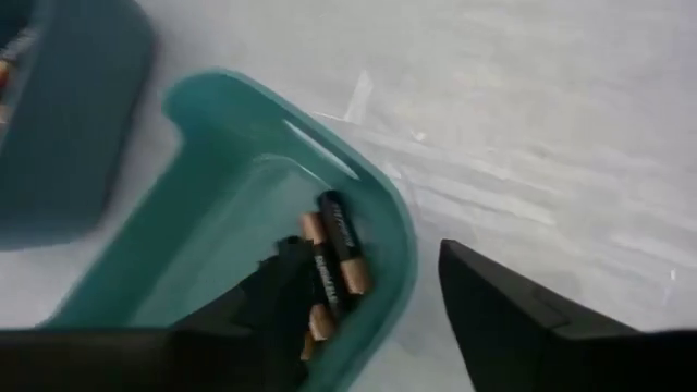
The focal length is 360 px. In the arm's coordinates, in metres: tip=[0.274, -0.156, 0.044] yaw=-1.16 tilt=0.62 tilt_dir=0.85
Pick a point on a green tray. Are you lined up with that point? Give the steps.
Green tray: pixel (259, 159)
Where the gripper would land if lowered vertically: (401, 261)
Error right in the image ≈ -0.066 m
Error up in the image ≈ 0.047 m
Image right, in the arm's axes = (cos(yaw), sin(yaw)) = (cos(-1.16), sin(-1.16)) = (0.399, -0.917)
Image up, in the arm's axes = (-sin(yaw), cos(yaw)) = (0.917, 0.399)
Move = error right × image right + error up × image up = -0.066 × (0.399, -0.917) + 0.047 × (0.917, 0.399) = (0.017, 0.079) m
New position = tip + move = (0.274, -0.156) + (0.017, 0.079) = (0.291, -0.077) m
Distance to move = √(0.017² + 0.079²) = 0.081 m
Lined up (within 0.02 m)? 0.081 ≥ 0.02, so no
